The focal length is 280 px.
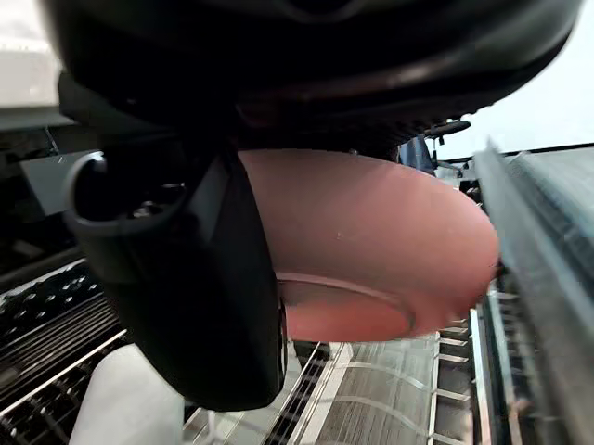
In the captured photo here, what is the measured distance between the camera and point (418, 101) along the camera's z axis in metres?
0.05

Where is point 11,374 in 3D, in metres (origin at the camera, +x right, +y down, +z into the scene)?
(-0.250, 0.125, 0.232)

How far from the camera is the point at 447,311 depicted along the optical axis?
9.2cm

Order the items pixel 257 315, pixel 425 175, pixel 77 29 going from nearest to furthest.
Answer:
pixel 77 29, pixel 257 315, pixel 425 175

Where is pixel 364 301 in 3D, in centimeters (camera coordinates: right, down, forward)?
(1.9, 2.3, 8.8)

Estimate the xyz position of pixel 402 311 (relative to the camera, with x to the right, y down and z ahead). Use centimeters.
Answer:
(3.3, 2.7, 9.2)

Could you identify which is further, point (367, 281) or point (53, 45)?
point (367, 281)

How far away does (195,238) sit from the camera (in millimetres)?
48

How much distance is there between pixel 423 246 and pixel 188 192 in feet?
0.21

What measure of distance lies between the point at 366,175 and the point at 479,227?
1.64 inches

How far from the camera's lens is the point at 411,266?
0.08m

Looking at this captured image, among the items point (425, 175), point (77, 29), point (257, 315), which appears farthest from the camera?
point (425, 175)

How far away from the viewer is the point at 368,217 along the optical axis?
0.07 m

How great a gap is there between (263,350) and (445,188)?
0.07 m

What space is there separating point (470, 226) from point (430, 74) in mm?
55

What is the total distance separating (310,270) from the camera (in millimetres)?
75

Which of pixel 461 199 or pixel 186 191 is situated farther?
pixel 461 199

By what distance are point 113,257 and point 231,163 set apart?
0.089 ft

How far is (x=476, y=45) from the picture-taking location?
4.3cm

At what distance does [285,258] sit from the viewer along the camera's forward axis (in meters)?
0.07

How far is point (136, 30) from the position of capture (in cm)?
4.0

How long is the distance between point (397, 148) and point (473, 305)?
2.31 inches

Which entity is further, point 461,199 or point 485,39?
point 461,199
